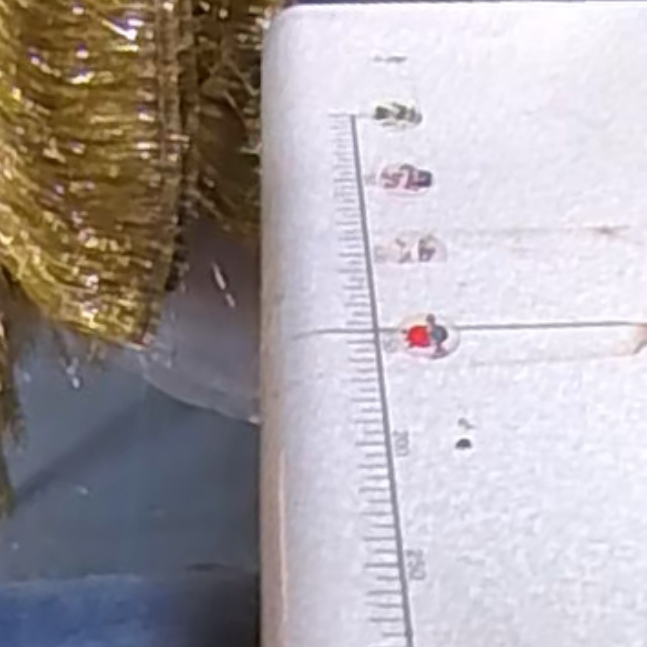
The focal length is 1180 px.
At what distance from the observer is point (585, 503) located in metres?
0.41

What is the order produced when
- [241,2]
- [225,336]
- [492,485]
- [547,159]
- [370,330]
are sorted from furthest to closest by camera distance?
1. [225,336]
2. [241,2]
3. [547,159]
4. [370,330]
5. [492,485]

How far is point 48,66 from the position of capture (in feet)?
2.11

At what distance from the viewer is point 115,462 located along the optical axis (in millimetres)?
1250

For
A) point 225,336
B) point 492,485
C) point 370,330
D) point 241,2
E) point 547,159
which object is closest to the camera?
point 492,485

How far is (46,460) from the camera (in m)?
1.25

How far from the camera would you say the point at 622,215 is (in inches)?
20.19

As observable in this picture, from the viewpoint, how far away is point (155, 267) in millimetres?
743

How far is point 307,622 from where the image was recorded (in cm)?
38.2

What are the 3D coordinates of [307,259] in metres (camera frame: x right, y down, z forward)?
(-0.007, -0.027, 0.495)

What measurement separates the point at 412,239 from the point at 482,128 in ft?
0.30

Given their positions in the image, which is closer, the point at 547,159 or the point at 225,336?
the point at 547,159

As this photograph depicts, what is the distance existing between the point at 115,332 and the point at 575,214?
0.37 m

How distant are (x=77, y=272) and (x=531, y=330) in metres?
0.38

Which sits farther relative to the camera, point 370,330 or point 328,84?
point 328,84

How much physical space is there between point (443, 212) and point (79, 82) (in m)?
0.25

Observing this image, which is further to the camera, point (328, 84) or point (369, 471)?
point (328, 84)

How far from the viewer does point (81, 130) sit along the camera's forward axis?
67.0 cm

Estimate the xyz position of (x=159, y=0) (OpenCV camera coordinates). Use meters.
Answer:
(-0.089, -0.174, 0.627)

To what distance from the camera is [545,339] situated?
18.17 inches

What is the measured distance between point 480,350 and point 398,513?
83 mm

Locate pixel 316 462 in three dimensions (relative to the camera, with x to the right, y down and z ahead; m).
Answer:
(-0.003, 0.049, 0.421)

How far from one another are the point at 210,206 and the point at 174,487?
0.55m
